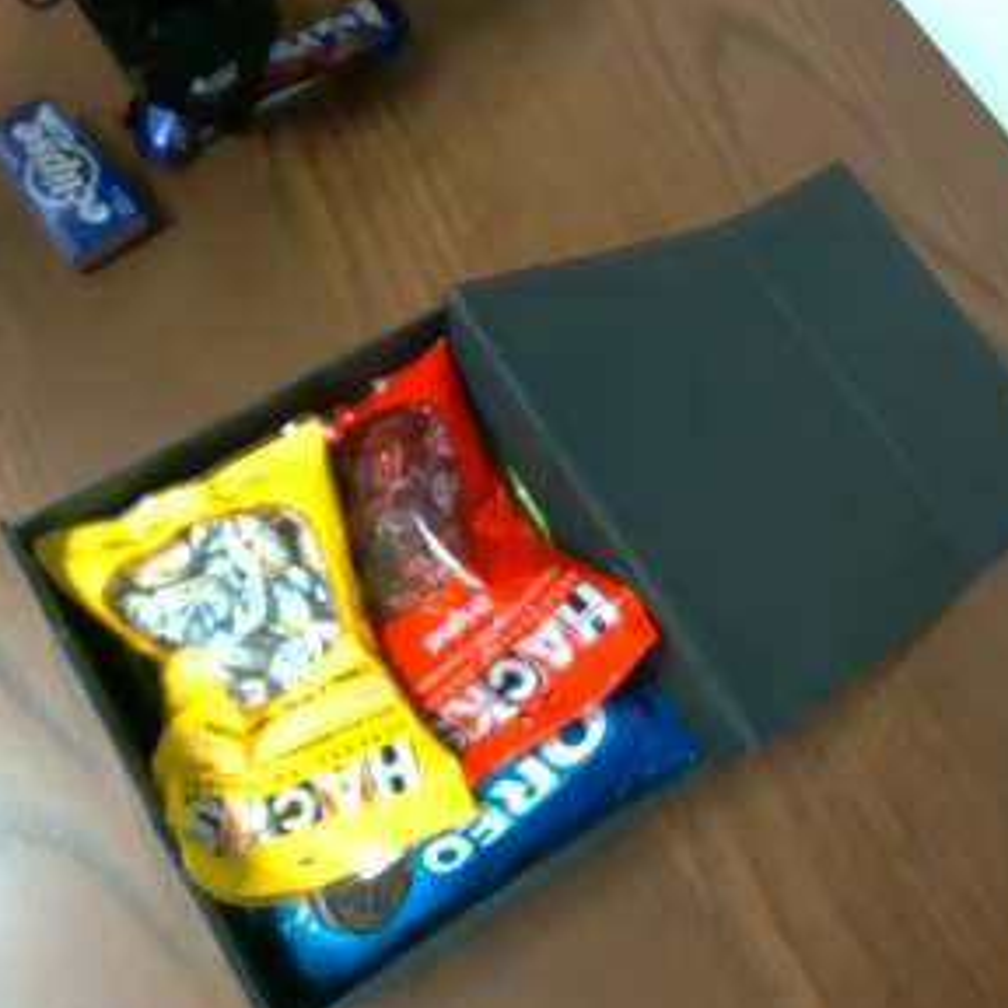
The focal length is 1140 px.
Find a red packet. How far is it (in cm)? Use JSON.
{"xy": [512, 631], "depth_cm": 40.6}
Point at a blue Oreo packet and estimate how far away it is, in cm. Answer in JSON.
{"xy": [621, 747], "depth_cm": 42.1}
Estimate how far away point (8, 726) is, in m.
0.443
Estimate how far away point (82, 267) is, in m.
0.498
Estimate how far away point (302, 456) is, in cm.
41.7
